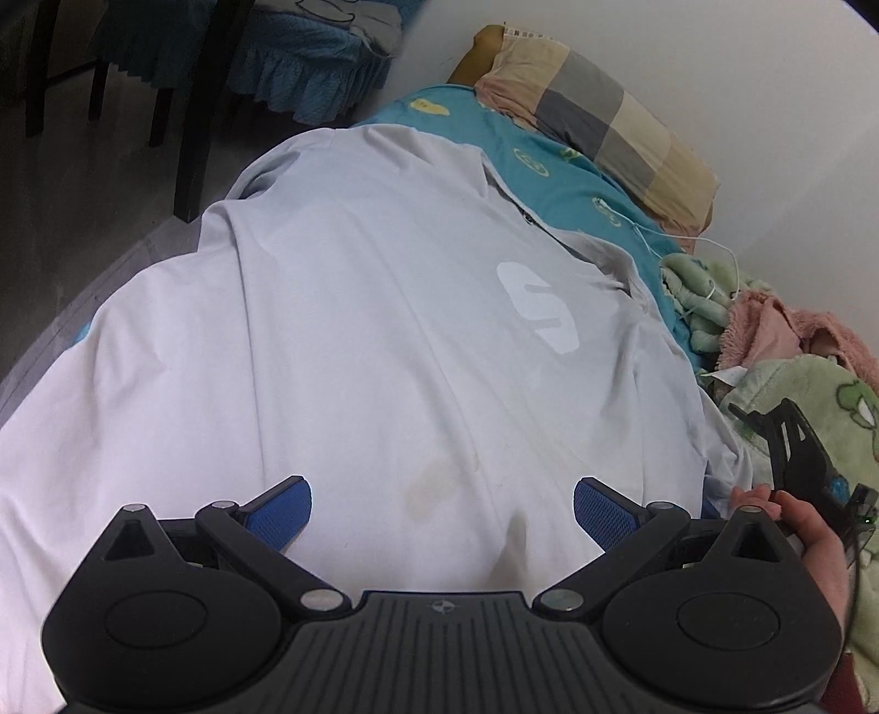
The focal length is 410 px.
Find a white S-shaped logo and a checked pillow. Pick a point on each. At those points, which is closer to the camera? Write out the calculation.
White S-shaped logo: at (539, 305), depth ≈ 32.2 cm
Checked pillow: at (598, 115), depth ≈ 74.9 cm
Compare the depths: 32.2 < 74.9
Answer: white S-shaped logo
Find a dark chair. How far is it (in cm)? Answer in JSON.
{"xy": [202, 110], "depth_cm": 50.6}
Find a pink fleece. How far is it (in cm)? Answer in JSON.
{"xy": [779, 324], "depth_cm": 49.6}
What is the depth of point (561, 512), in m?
0.22
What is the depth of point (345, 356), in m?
0.20
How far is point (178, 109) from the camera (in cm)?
80.6
